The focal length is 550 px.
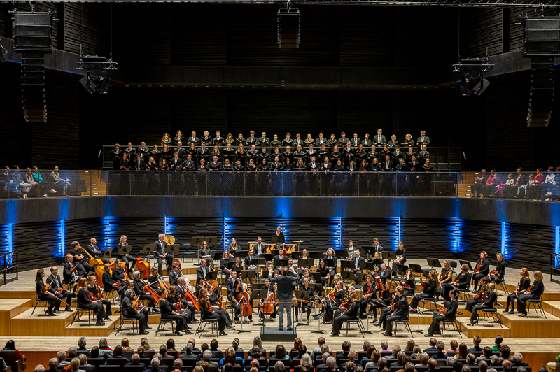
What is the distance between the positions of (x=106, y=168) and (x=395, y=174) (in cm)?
1212

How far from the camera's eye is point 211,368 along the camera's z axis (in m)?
10.1

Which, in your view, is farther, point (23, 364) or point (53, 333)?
point (53, 333)

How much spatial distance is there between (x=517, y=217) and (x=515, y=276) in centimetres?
230

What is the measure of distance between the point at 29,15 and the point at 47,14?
376mm

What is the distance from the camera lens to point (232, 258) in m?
18.6

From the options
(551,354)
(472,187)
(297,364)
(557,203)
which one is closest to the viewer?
(297,364)

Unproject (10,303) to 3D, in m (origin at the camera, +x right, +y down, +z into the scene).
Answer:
(-7.34, 3.22, 15.02)

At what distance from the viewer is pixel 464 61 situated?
21547mm

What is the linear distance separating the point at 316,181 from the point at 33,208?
411 inches

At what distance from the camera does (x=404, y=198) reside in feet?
72.3

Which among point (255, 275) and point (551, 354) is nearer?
point (551, 354)

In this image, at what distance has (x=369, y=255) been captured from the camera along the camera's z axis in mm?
19453

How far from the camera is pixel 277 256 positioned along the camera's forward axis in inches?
719

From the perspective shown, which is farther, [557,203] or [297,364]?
[557,203]

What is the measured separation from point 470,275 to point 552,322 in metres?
2.60

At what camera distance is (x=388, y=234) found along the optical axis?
22.6 metres

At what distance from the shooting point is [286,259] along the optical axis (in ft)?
55.2

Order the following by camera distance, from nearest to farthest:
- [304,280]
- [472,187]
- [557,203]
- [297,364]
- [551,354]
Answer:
[297,364], [551,354], [304,280], [557,203], [472,187]

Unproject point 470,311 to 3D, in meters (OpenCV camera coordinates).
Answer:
(5.26, 3.48, 15.22)

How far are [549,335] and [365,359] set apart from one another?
6.55m

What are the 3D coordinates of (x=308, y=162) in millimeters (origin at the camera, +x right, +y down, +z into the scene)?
(1152, -953, 22359)

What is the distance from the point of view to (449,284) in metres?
15.4
